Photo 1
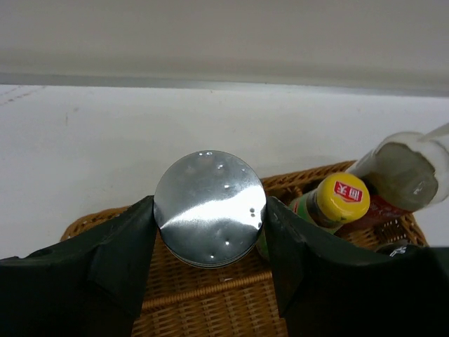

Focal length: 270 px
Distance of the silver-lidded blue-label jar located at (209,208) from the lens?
approximately 138 mm
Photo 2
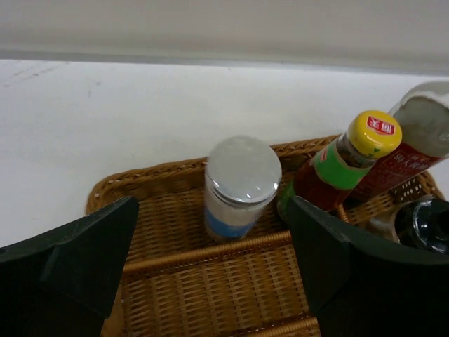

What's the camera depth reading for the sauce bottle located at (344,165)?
approximately 211 mm
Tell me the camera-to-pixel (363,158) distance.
approximately 196 mm
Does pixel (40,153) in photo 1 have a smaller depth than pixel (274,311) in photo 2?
no
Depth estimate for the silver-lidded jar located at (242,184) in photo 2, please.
approximately 205 mm
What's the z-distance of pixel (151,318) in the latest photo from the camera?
approximately 294 mm
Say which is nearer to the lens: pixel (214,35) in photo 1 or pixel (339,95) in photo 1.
pixel (214,35) in photo 1
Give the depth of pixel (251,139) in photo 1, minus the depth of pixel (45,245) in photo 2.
340 mm
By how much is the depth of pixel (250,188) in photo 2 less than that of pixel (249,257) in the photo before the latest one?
139 mm
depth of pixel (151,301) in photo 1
approximately 266 mm
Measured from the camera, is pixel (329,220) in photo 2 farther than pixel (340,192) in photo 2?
no
